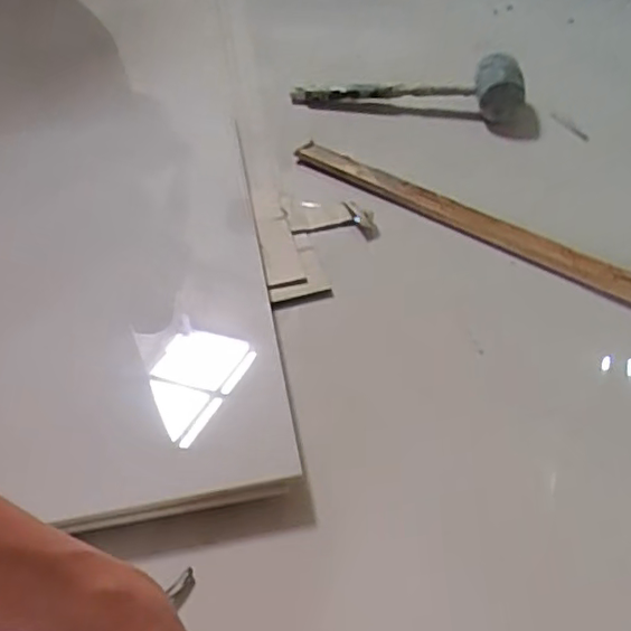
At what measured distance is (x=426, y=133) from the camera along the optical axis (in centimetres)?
87.6

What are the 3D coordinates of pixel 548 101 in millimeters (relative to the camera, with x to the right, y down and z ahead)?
(403, -370, 1164)

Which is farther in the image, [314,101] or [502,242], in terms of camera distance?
[314,101]

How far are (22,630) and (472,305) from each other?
410 mm

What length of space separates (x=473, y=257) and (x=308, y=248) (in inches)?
6.51

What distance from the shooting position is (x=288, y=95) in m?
0.93

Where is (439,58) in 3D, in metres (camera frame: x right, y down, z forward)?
(0.210, -0.436, 1.144)

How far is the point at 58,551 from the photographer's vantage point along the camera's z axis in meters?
0.31

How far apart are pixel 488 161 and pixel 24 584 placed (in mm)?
717

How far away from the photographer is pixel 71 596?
30.1 centimetres

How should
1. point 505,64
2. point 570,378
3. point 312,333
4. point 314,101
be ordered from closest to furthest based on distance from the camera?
1. point 570,378
2. point 312,333
3. point 505,64
4. point 314,101

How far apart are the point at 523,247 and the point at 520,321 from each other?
10.1 centimetres

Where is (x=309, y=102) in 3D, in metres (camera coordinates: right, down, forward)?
(-0.008, -0.288, 0.910)

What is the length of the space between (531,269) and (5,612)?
49.7 centimetres

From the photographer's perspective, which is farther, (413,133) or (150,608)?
(413,133)

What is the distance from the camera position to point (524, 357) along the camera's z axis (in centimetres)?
55.5

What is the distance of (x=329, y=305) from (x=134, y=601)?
1.150 feet

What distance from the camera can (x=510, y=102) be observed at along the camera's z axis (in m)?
0.81

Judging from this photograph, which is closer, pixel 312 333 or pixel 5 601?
pixel 5 601

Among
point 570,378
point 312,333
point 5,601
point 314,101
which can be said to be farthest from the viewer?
point 314,101

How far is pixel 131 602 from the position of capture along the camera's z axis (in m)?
0.31

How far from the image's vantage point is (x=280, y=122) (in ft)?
3.07

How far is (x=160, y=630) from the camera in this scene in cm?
31.6
